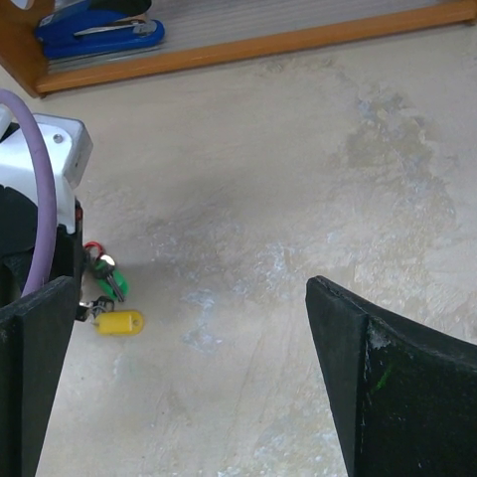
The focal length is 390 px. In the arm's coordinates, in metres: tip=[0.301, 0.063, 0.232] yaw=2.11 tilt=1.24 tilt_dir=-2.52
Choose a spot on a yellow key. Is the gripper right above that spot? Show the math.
Yellow key: at (128, 322)
Where the gripper would land: (246, 339)
Offset right in the picture ≈ -0.111 m
Offset up in the picture ≈ 0.017 m
Picture right, in the arm's axes = (cos(yaw), sin(yaw)) = (cos(2.11), sin(2.11)) = (-0.513, 0.858)
Picture up, in the arm's axes = (-sin(yaw), cos(yaw)) = (-0.858, -0.513)
Move = offset right * picture right + offset up * picture up = -0.111 * (-0.513, 0.858) + 0.017 * (-0.858, -0.513) = (0.042, -0.104) m
New position = tip + move = (0.301, 0.063) + (0.042, -0.104) = (0.343, -0.041) m
Distance to move = sqrt(0.042^2 + (-0.104)^2) = 0.112 m
Lined up (within 0.02 m)? 0.112 >= 0.02, so no
